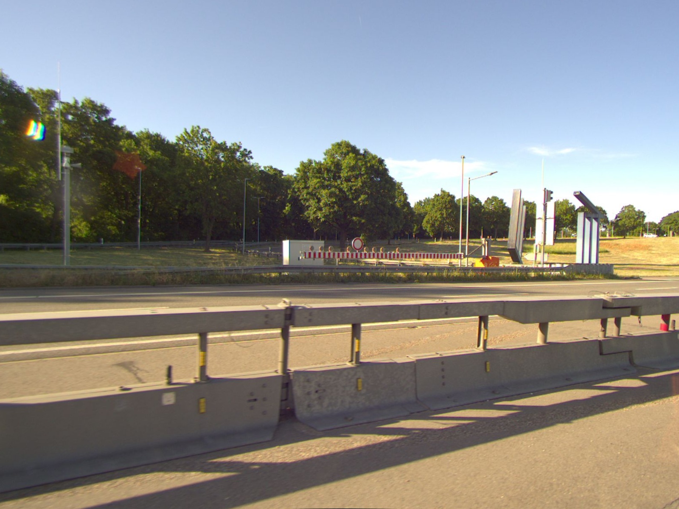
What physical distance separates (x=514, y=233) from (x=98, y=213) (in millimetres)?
67547

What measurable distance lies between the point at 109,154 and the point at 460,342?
50421 mm

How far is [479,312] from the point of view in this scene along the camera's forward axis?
4.38 meters

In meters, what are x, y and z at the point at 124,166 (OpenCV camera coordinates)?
(-26.98, -10.60, 53.05)

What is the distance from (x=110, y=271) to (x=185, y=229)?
66129 millimetres

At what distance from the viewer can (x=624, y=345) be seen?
18.3ft

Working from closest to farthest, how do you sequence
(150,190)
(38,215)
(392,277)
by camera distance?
(392,277)
(38,215)
(150,190)

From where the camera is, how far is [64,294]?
10502 millimetres

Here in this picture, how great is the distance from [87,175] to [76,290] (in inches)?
2174

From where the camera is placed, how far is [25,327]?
19.5ft

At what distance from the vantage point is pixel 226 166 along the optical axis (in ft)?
160

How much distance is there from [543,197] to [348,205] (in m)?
22.8

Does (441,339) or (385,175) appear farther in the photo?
(385,175)

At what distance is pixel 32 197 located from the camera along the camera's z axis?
167 ft

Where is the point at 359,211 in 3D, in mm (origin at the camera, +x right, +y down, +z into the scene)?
(2542, -5108, 51932)

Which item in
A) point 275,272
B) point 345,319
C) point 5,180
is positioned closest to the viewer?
point 345,319

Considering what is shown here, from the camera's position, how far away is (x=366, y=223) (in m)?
47.3

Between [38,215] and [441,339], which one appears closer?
[441,339]

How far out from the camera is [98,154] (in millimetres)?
46061

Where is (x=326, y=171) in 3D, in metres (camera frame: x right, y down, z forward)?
(-1.54, -9.26, 48.66)

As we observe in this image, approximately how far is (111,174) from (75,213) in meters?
7.11

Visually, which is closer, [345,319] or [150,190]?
[345,319]

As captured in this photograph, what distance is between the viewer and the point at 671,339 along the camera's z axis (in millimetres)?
6048
